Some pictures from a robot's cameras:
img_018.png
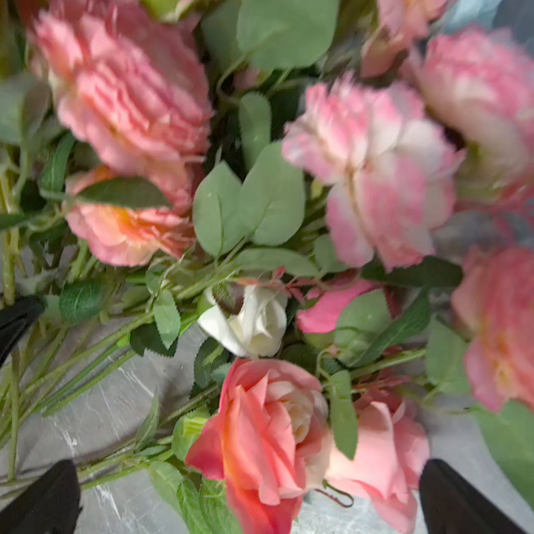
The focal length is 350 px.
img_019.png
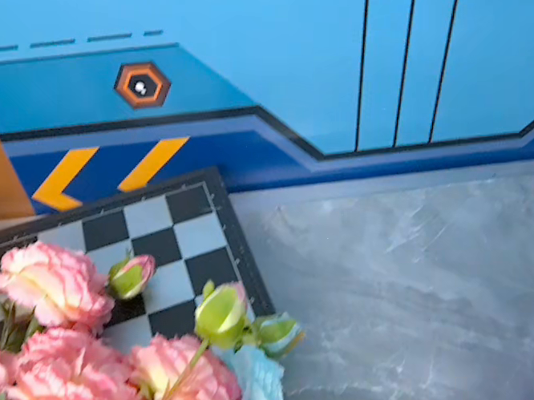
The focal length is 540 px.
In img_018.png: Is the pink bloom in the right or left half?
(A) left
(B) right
B
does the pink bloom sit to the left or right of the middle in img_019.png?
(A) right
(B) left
B
